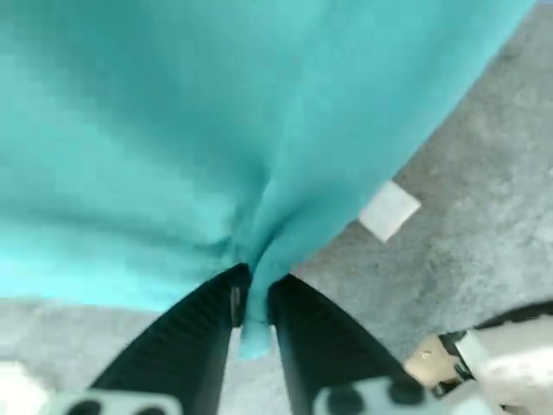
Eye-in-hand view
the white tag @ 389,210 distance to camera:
127 mm
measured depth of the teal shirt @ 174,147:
101 mm
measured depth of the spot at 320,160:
107 mm
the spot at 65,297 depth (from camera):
118 mm
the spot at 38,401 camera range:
136 mm
